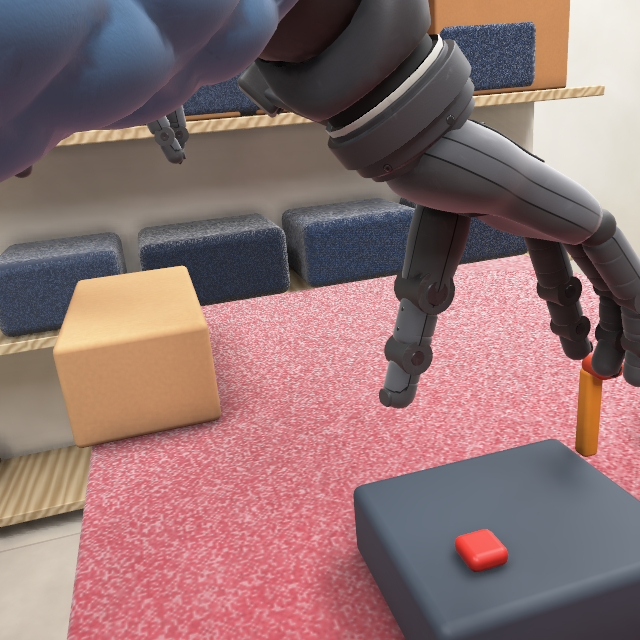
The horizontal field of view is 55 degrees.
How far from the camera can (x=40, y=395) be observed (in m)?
1.984

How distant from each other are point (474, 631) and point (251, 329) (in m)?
0.699

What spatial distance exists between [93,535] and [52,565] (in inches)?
51.31

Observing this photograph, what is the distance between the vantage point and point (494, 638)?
1.100 ft

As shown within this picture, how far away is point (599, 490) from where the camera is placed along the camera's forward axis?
428 millimetres

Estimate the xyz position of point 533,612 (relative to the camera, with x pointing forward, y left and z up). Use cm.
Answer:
(33.9, -11.9, -16.2)

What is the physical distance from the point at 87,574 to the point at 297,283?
144.8cm

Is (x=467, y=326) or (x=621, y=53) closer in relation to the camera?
(x=467, y=326)

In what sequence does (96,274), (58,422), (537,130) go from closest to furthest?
1. (96,274)
2. (58,422)
3. (537,130)

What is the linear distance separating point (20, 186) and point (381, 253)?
42.43 inches

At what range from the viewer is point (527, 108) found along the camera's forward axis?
2.162 metres

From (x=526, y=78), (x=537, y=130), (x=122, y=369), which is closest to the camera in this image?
(x=122, y=369)

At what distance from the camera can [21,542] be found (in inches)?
67.90

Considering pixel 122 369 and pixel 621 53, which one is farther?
pixel 621 53

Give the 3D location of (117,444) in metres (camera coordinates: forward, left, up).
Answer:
(0.667, 0.221, -0.136)

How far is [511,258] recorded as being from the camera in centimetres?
126.5

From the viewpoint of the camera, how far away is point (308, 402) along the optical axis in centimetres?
72.4

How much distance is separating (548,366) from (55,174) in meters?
1.569

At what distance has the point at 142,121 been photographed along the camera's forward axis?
155 mm

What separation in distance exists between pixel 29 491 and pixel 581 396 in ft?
5.841

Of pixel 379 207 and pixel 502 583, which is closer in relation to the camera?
pixel 502 583

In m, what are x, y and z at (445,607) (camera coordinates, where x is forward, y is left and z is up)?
(0.341, -0.070, -0.161)

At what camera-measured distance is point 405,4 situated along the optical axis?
216mm
